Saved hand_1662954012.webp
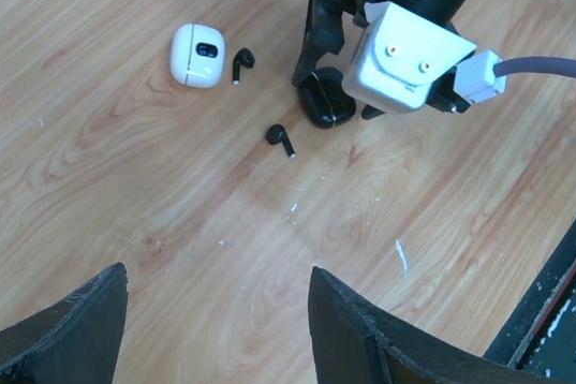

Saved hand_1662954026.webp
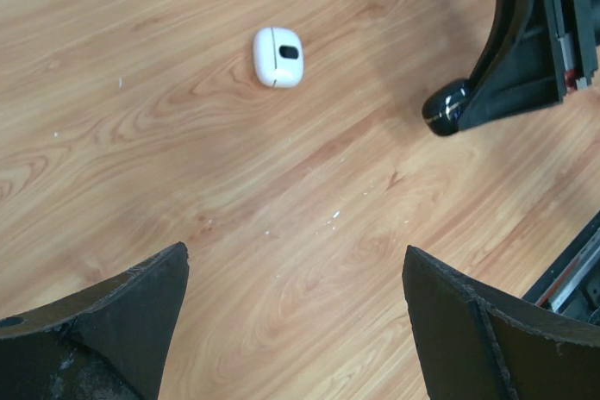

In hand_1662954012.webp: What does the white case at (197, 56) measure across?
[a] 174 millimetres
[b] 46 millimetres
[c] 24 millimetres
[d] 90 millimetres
b

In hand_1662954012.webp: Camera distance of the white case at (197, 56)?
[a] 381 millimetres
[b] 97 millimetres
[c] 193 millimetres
a

